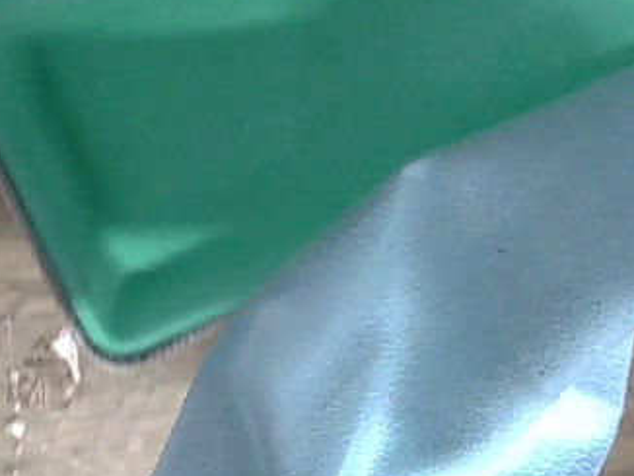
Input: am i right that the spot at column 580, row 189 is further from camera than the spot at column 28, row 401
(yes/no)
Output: No
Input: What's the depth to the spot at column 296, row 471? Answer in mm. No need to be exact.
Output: From the lens, the spot at column 296, row 471 is about 94 millimeters away.
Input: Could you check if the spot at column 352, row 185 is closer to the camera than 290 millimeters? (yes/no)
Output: Yes
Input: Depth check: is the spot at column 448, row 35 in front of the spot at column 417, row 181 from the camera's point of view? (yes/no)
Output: No
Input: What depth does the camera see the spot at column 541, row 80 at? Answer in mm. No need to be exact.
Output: The image puts the spot at column 541, row 80 at a depth of 149 millimeters.
